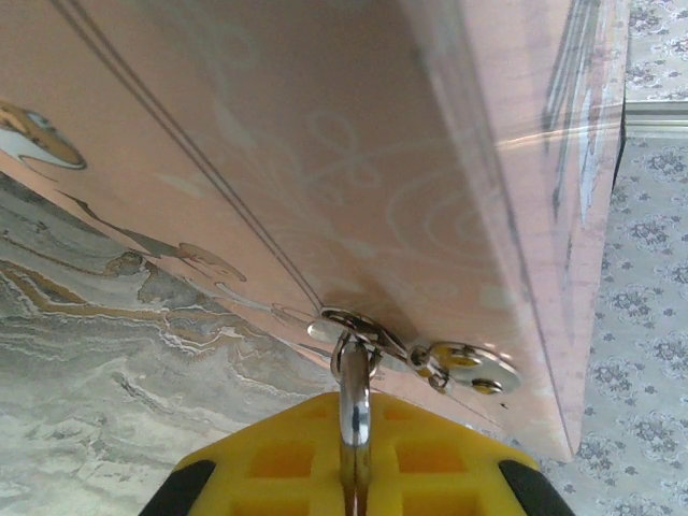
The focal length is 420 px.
Is the point at [166, 339] nearer than 7.2 inches to the camera or not? (Y/N)

Y

Which has the lower depth value, the point at [174, 380] or the hasp near [462, 368]?

The hasp near [462, 368]

Give me the range from the camera to the point at [634, 149].

Roughly 27.2 inches

what depth is the point at [123, 320] at

Roughly 4.6 inches

